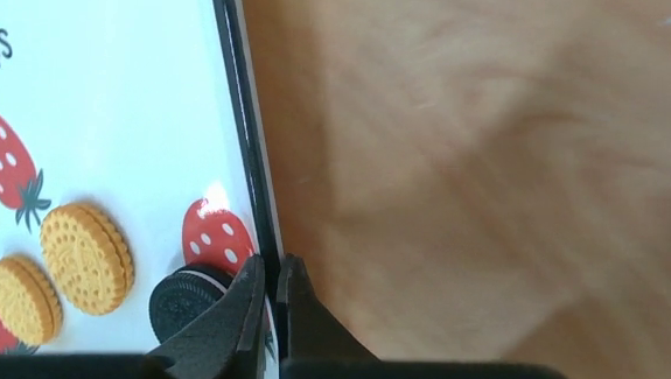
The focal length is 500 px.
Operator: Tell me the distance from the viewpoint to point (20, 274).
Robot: The camera is 21.2 cm from point (20, 274).
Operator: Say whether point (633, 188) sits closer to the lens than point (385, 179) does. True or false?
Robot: True.
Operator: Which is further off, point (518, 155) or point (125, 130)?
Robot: It would be point (125, 130).
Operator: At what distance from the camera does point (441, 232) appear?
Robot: Looks like 14.7 cm.
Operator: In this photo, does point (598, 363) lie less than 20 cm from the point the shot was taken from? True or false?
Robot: True.
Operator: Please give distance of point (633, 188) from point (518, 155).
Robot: It's about 2.6 cm.
